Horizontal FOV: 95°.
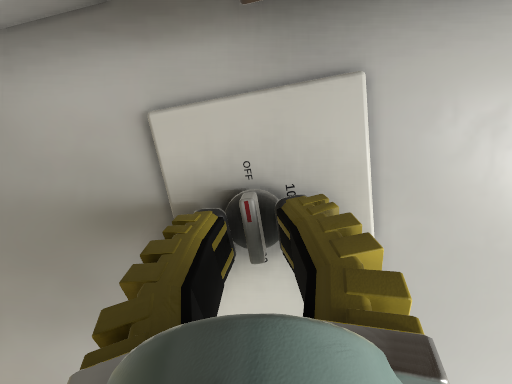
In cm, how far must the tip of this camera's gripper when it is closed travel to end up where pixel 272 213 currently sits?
2.1

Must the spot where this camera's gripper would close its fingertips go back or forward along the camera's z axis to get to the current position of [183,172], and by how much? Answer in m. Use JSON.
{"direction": "forward", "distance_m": 0.021}

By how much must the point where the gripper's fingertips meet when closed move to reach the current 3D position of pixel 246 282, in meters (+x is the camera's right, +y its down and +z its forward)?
(-0.005, 0.035, 0.036)

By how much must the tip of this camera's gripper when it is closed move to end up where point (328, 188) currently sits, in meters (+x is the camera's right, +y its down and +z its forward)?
(0.042, -0.026, 0.017)

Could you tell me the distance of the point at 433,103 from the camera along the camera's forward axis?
124mm

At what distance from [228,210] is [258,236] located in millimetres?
25

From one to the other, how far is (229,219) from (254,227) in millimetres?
22

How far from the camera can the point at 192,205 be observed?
14.2cm

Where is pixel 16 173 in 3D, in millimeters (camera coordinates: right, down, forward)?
(-158, -12, 154)

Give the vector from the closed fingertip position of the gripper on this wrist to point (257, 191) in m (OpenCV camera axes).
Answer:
(0.002, -0.024, 0.012)

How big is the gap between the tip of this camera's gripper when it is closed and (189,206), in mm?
50

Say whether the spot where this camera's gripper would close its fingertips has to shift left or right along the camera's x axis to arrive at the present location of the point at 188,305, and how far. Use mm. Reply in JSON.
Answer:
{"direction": "left", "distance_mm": 19}

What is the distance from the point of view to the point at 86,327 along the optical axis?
18.1 cm

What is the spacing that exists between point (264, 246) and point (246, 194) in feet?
0.100

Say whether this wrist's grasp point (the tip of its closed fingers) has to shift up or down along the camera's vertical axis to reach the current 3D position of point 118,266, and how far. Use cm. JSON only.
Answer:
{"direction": "down", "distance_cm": 2.9}

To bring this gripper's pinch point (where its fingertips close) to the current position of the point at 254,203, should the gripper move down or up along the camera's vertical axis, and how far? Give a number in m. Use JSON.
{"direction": "up", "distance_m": 0.018}

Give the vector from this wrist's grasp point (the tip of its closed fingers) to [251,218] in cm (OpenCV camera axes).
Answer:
(-0.1, -1.1, -0.1)

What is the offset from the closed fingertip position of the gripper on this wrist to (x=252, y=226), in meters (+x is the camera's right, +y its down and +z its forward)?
(-0.001, -0.007, 0.000)

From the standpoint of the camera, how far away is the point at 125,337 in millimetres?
66

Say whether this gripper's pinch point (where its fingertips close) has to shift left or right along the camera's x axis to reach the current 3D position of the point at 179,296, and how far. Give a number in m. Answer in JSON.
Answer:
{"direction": "left", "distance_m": 0.023}
